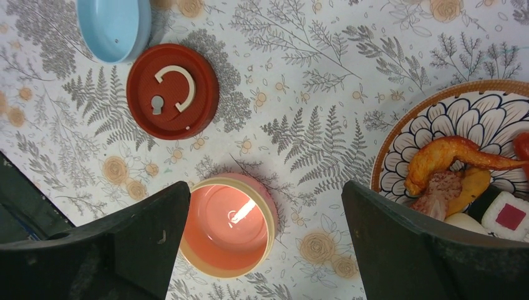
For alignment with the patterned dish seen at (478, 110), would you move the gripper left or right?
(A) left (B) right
B

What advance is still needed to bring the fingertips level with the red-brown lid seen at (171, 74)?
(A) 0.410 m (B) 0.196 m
B

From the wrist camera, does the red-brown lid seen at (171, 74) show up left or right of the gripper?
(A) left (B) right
A

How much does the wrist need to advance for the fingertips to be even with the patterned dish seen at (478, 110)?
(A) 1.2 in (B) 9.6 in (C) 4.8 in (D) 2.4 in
C

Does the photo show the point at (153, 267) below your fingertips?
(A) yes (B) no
A

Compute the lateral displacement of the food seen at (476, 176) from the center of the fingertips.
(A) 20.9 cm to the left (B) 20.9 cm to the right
B

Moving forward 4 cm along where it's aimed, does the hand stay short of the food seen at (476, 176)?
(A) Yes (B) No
A

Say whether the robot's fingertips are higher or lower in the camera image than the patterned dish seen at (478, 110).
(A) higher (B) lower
B

